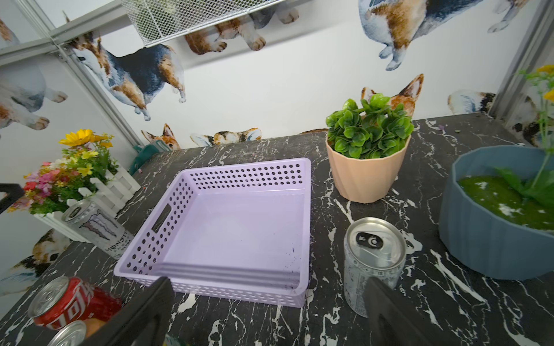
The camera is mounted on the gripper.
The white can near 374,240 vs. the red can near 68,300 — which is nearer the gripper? white can
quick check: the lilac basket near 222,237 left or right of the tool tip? left
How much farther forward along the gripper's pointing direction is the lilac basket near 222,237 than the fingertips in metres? 0.267
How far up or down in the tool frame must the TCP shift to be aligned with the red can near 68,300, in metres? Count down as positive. 0.207
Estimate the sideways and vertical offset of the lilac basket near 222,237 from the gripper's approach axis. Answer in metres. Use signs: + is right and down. [-0.106, 0.220]
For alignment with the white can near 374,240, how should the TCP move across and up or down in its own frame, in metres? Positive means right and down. [0.107, 0.057]
